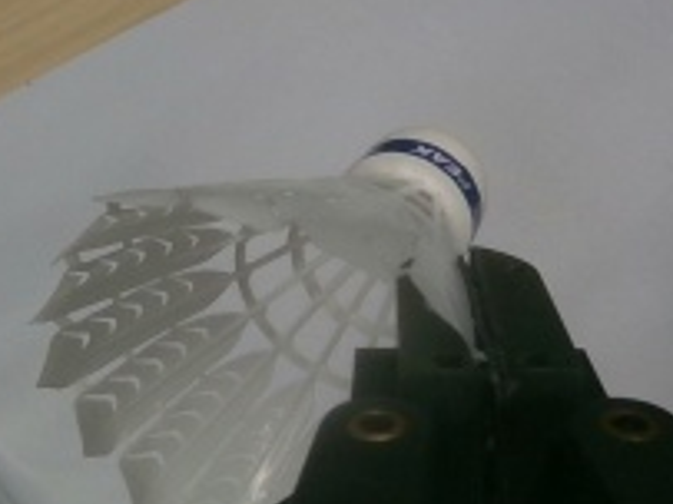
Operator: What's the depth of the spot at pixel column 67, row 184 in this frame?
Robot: I'd say 370mm.
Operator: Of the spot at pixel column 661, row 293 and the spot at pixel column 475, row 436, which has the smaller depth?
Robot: The spot at pixel column 475, row 436.
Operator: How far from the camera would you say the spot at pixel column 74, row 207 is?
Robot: Around 364mm.
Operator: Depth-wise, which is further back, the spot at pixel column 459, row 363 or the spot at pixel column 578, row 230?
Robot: The spot at pixel column 578, row 230 is further.
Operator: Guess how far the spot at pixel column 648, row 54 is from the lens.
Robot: 458mm, roughly.
